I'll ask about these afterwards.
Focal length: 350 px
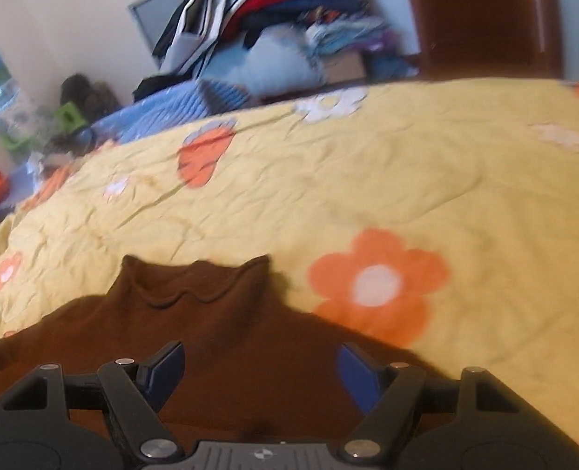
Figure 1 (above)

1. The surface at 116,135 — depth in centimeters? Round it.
84
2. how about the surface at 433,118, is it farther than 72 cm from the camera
no
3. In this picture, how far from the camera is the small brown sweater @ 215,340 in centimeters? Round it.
22
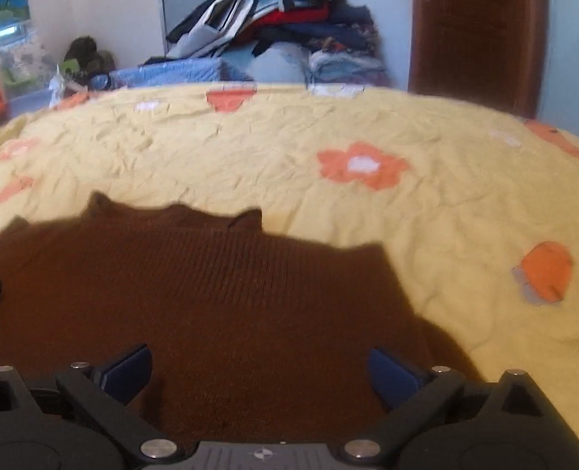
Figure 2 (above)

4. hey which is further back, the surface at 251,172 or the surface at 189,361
surface at 251,172
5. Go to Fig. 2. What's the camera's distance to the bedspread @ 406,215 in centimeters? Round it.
27
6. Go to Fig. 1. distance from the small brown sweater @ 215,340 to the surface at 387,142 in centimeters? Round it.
26
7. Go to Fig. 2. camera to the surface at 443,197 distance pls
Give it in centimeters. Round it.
29
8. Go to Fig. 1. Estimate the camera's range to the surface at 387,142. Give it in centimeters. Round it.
34
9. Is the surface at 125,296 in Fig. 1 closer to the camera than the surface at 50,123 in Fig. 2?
yes
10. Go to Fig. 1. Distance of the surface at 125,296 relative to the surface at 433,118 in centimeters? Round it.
37
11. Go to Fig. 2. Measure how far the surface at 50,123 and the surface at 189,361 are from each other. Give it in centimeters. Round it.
66
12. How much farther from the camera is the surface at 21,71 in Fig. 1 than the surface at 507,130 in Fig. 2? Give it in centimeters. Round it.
139
